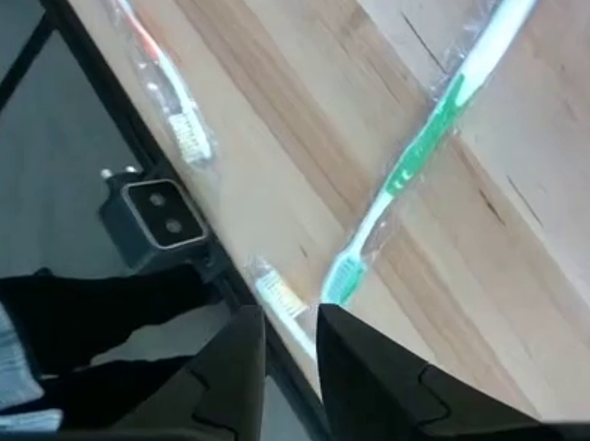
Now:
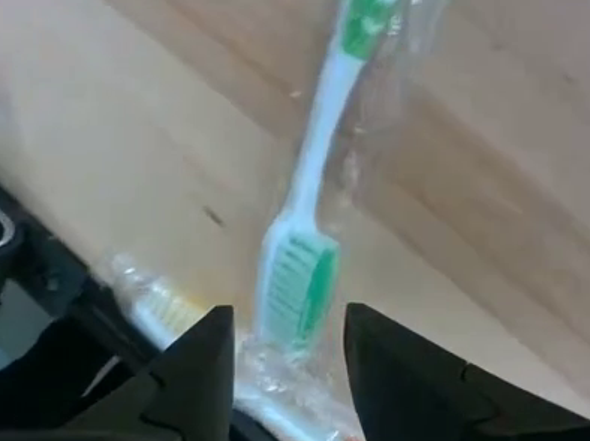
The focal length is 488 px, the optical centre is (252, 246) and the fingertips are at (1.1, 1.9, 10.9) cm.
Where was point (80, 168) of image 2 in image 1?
[247, 213]
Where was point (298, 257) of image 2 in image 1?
[349, 268]
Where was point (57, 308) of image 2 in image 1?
[206, 276]
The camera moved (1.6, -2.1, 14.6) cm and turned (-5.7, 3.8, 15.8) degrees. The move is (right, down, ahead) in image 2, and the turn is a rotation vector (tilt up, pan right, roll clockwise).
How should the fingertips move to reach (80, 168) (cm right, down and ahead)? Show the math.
In image 1: (247, 213)
Lens distortion: small
With the camera's turn undone = (247, 213) rotated by (5.7, -3.8, -15.8) degrees = (199, 171)
Shift in x = 199 - 80 = 119 px
Pixels from centre = 199 - 252 = -53 px
Depth = (focal length * move right - pixels from centre * move ahead) / shift = (488 * 1.6 - (-53) * 14.6) / 119 = (780.8 - (-773.8)) / 119 = 1554.6 / 119 = 13.1 cm
Right of the camera = (x - centre x) * depth / focal length = (80 - 252) * 13.1 / 488 = -4.6 cm
Down from the camera = (y - centre y) * depth / focal length = (168 - 246) * 13.1 / 488 = -2.1 cm
Offset = (right, down, depth) - fingertips = (-4.6, -2.1, 13.1) - (1.1, 1.9, 10.9) = (-5.7, -4.0, 2.2) cm
Between the fingers? no
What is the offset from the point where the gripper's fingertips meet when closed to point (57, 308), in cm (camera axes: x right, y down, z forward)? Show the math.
In image 1: (206, 276)
Lens distortion: small
With the camera's turn undone = (206, 276) rotated by (5.7, -3.8, -15.8) degrees = (177, 244)
Shift in x = 177 - 57 = 120 px
Pixels from centre = 177 - 252 = -75 px
Depth = (focal length * move right - pixels from centre * move ahead) / shift = (488 * 1.6 - (-75) * 14.6) / 120 = (780.8 - (-1095)) / 120 = 1875.8 / 120 = 15.6 cm
Right of the camera = (x - centre x) * depth / focal length = (57 - 252) * 15.6 / 488 = -6.2 cm
Down from the camera = (y - centre y) * depth / focal length = (308 - 246) * 15.6 / 488 = 2.0 cm
Offset = (right, down, depth) - fingertips = (-6.2, 2.0, 15.6) - (1.1, 1.9, 10.9) = (-7.3, 0.1, 4.7) cm
Between the fingers? no
